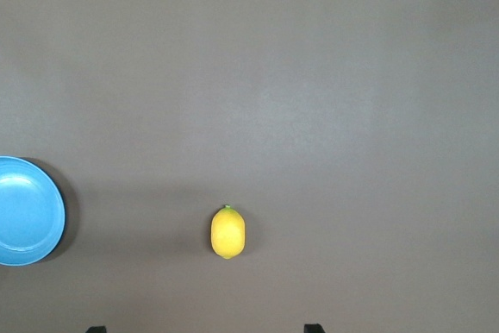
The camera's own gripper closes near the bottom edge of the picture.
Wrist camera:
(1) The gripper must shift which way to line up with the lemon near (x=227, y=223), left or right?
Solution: right
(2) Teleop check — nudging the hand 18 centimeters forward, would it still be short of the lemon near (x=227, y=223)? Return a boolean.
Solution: true
